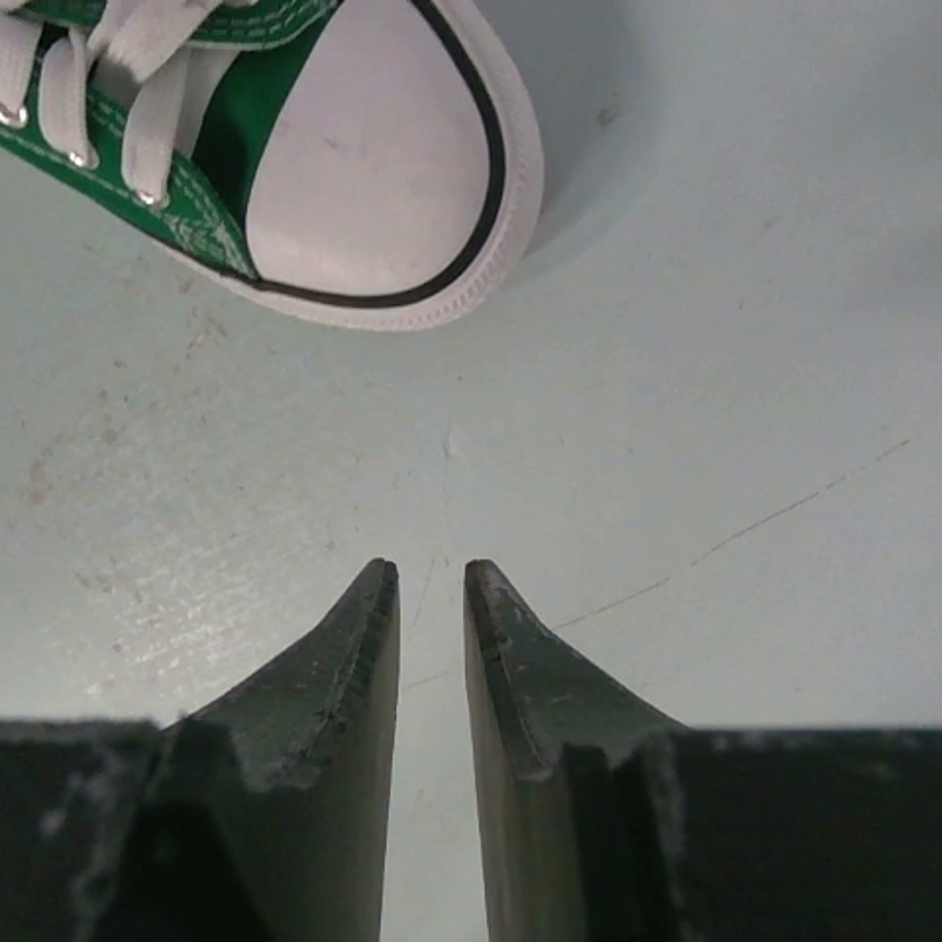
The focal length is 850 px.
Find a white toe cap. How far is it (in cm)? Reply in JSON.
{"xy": [369, 191], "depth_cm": 18.4}
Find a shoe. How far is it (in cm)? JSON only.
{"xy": [299, 136], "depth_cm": 18.2}
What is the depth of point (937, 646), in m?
0.229
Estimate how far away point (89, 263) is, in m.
0.255
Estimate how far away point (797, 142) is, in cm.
19.7
